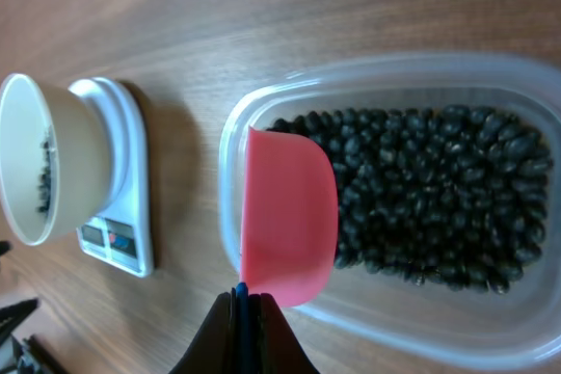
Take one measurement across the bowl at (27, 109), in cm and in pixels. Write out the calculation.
True size ≈ 13.9 cm
Edge pixels: (52, 85), (52, 238)
Size in pixels = 238 − 85 = 153 px
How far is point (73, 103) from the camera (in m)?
0.311
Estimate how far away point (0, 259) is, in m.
0.799
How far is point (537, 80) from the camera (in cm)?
15.9
